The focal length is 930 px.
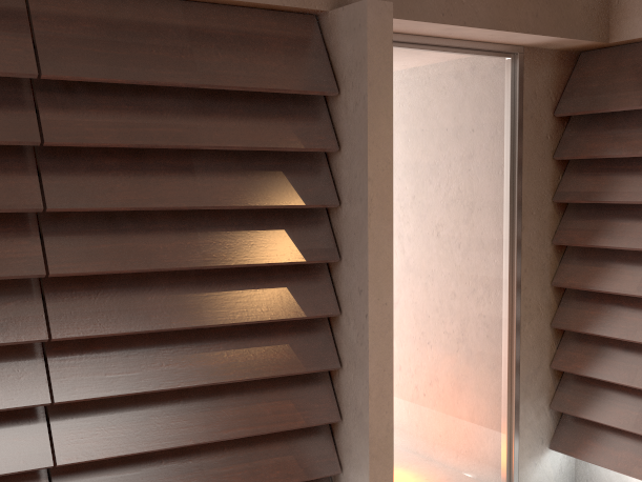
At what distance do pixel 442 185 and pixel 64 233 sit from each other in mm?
1651

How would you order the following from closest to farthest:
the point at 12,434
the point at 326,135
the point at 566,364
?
1. the point at 12,434
2. the point at 326,135
3. the point at 566,364

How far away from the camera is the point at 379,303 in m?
3.12

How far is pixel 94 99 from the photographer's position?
9.46ft

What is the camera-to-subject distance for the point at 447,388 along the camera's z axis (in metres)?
3.94

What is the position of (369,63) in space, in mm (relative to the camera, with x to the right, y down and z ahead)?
(159, -575, 3055)

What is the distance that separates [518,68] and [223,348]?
72.7 inches

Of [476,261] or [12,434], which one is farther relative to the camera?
[476,261]

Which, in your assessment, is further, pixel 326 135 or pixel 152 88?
pixel 326 135

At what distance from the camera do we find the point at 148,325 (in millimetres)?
2920

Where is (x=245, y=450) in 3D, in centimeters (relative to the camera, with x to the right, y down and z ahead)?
(-26, 71, 316)

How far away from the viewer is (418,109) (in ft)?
12.5

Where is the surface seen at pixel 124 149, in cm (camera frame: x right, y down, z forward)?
(-61, -28, 296)

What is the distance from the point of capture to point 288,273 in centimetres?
323

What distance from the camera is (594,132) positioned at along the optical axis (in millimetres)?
3971

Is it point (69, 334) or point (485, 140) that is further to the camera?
point (485, 140)

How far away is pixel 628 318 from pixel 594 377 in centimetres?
31

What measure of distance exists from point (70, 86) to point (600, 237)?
224 centimetres

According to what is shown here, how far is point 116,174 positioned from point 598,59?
224 cm

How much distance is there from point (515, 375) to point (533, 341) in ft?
0.58

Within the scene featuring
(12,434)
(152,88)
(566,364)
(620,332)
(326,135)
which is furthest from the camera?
(566,364)

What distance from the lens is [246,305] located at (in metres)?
3.10

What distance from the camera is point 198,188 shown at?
3.01 m
